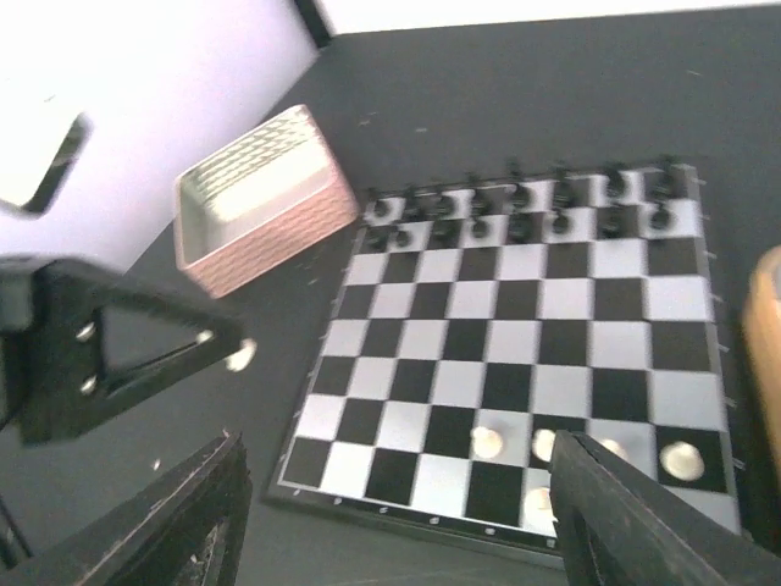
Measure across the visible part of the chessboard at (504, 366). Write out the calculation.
Real span ≈ 26.2 cm
Edge pixels: (307, 377), (723, 354)
Span in the image = √((723 − 307)² + (377 − 354)²) = 417 px
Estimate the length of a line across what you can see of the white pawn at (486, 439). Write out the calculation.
Real span ≈ 1.8 cm
Edge pixels: (486, 427), (486, 458)
Span in the image = 458 − 427 = 31 px
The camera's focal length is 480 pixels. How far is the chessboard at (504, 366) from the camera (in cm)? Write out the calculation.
Distance = focal length × real span ÷ span in the image = 480 × 26.2 ÷ 417 = 30.2 cm
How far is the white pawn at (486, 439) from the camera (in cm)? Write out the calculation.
Distance = focal length × real span ÷ span in the image = 480 × 1.8 ÷ 31 = 27.9 cm
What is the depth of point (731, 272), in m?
0.284
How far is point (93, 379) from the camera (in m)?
0.178
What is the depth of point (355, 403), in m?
0.326
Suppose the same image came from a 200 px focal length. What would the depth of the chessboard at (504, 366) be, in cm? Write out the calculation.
Distance = focal length × real span ÷ span in the image = 200 × 26.2 ÷ 417 = 12.6 cm
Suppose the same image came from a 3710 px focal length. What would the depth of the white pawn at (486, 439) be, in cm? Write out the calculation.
Distance = focal length × real span ÷ span in the image = 3710 × 1.8 ÷ 31 = 215.4 cm
